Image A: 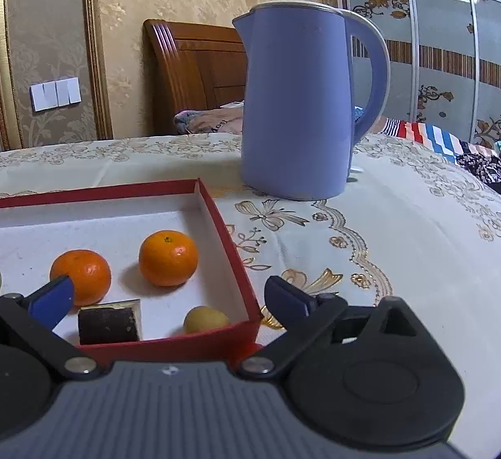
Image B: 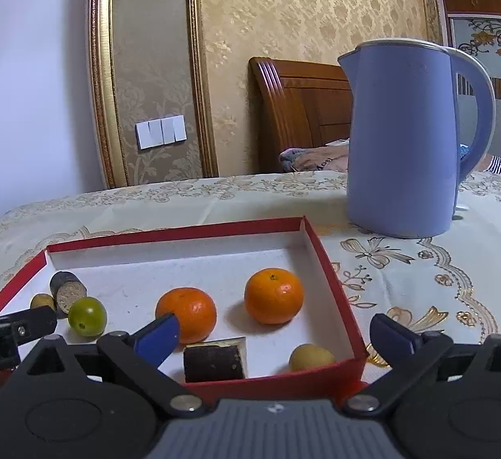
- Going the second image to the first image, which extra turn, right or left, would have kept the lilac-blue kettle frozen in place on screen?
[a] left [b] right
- a
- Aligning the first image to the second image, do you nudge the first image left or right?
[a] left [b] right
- b
